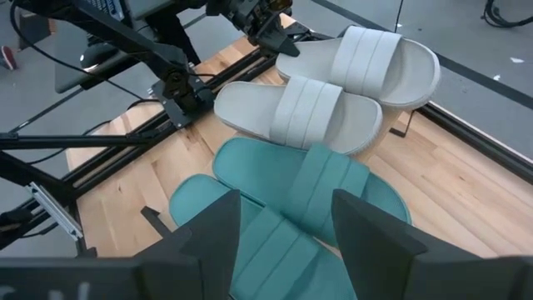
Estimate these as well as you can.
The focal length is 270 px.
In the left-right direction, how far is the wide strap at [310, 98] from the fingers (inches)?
Right: 1.9 inches.
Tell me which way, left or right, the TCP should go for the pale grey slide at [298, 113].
Right.
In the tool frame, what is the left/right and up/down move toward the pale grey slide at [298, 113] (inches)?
Right: 1.3 inches, down: 0.9 inches.
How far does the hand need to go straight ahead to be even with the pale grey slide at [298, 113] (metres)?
Roughly 0.255 metres.
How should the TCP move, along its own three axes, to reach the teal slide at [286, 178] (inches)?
Right: 0.7 inches, down: 3.9 inches, forward: 8.5 inches.
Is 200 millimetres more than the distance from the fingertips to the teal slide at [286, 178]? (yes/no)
No.
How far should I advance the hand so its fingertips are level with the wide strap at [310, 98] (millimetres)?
Roughly 264 millimetres.
